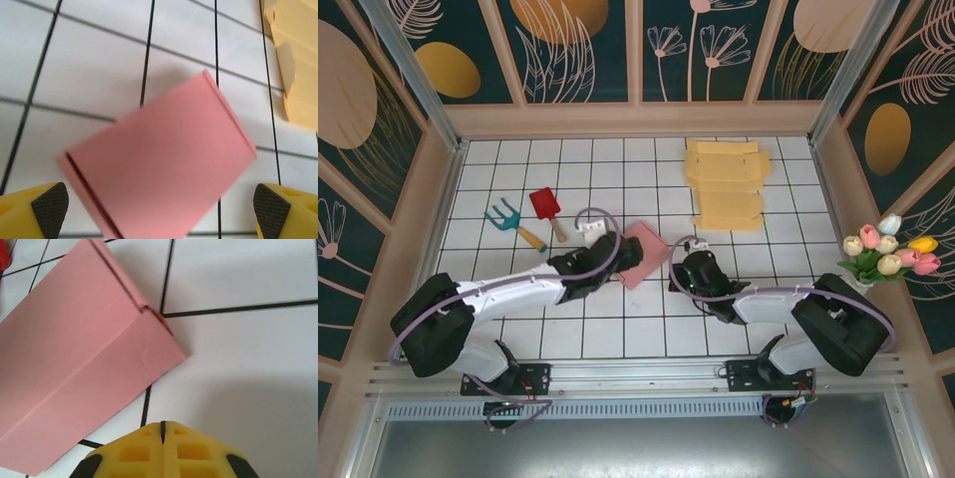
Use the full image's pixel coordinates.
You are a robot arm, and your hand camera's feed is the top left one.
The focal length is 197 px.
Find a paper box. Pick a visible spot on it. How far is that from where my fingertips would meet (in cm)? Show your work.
Where the fingertips would meet: at (160, 192), depth ≈ 9.4 cm
Paper box: at (159, 159), depth ≈ 15.6 cm
Forward = object depth - fingertip depth = 15.6 - 9.4 = 6.2 cm
Right of the fingertips ≈ 0.0 cm
Down from the fingertips ≈ -0.4 cm
Straight-line distance = sqrt(forward^2 + right^2 + down^2) = sqrt(6.2^2 + 0.0^2 + (-0.4)^2) = 6.2 cm
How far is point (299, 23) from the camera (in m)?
0.379
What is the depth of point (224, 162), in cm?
18.0
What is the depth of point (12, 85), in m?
0.165
